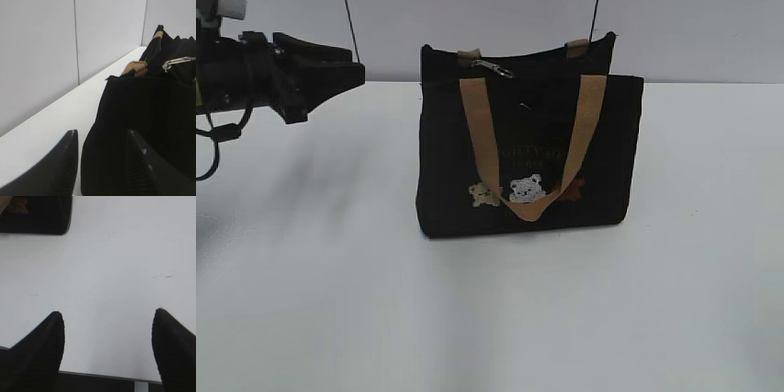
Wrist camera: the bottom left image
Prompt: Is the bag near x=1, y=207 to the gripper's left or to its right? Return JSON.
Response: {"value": "left"}

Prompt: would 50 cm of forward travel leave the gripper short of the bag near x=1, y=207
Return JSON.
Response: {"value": false}

